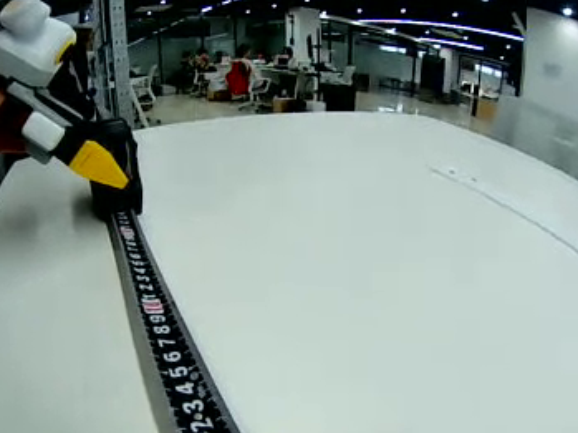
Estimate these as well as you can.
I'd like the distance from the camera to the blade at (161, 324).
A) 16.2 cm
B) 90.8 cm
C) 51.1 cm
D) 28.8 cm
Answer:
A
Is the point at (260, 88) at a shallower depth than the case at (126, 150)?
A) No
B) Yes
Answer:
A
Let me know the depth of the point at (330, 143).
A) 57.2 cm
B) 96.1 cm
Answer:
A
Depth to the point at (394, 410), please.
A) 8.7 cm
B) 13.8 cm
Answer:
B
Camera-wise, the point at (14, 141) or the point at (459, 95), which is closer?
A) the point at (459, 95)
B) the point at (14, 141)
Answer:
B
